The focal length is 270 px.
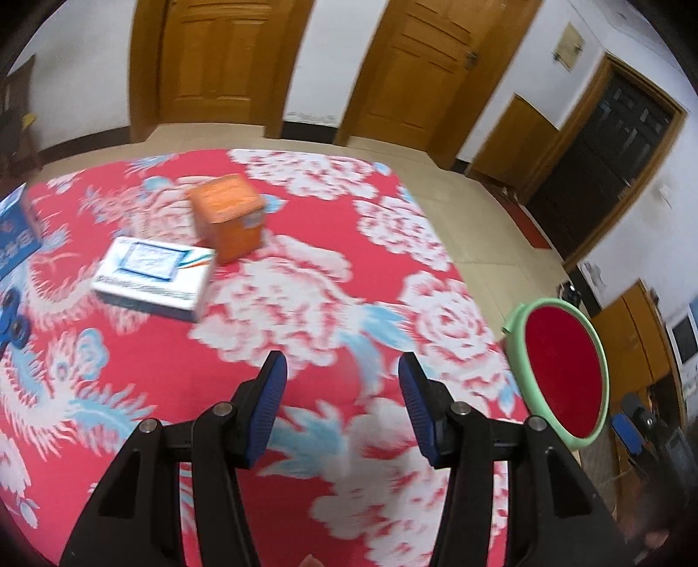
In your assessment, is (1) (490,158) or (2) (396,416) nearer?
(2) (396,416)

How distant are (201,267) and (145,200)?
0.13 metres

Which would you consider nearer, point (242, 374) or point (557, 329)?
point (242, 374)

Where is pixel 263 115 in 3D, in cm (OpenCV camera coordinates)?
(-53.5, -111.8, 141.8)

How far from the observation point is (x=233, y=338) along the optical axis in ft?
0.53

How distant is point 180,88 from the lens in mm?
1099

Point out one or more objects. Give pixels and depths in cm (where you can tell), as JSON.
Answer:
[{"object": "red floral tablecloth", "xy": [306, 305], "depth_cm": 19.0}, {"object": "orange box", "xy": [227, 214], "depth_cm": 16.0}, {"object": "blue box", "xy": [15, 231]}, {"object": "white flat box", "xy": [153, 271], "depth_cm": 14.6}]

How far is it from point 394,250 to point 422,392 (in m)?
0.18

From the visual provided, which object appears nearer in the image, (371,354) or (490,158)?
(371,354)

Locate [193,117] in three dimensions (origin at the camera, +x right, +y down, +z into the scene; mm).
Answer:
(-1006, -1132, 1290)

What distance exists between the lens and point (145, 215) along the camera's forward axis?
191 millimetres

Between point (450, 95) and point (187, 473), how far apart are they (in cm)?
232.1

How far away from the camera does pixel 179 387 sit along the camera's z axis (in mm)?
130

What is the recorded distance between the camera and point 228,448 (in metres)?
0.06

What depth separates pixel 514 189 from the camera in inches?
83.45

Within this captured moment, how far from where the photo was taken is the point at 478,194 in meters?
1.84

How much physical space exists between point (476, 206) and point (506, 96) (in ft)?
3.12

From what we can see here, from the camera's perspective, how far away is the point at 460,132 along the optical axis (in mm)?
1633
